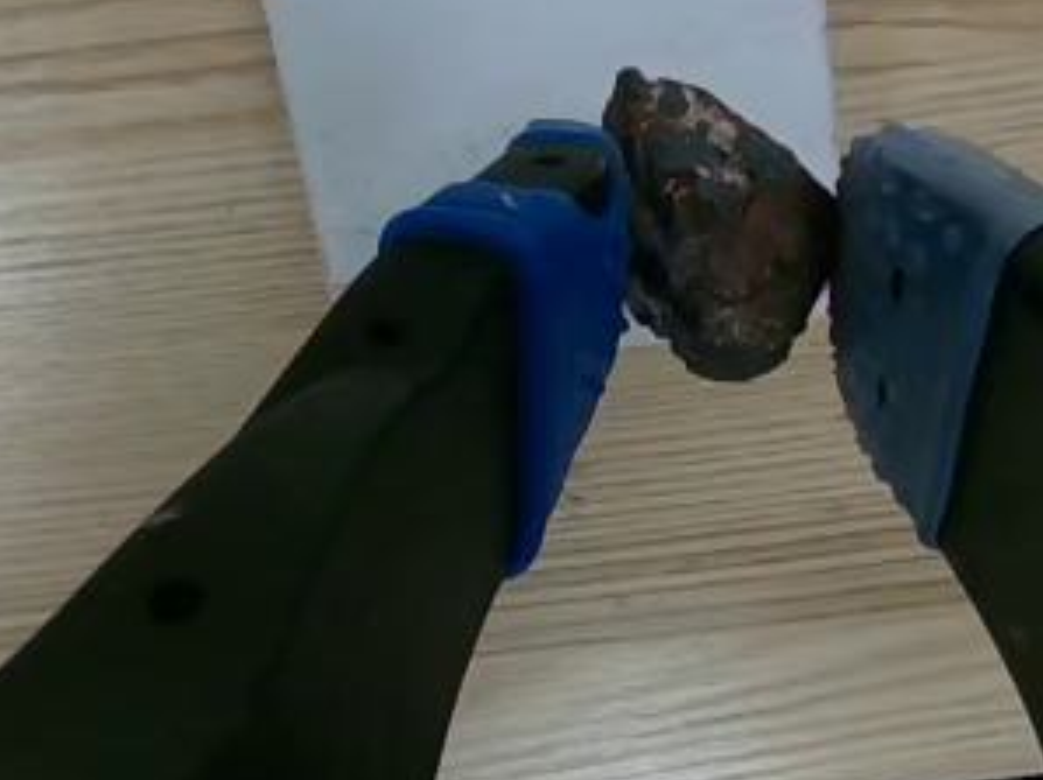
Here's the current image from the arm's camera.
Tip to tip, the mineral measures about 29 mm.
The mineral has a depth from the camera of 131 mm.
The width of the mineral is 20 mm.
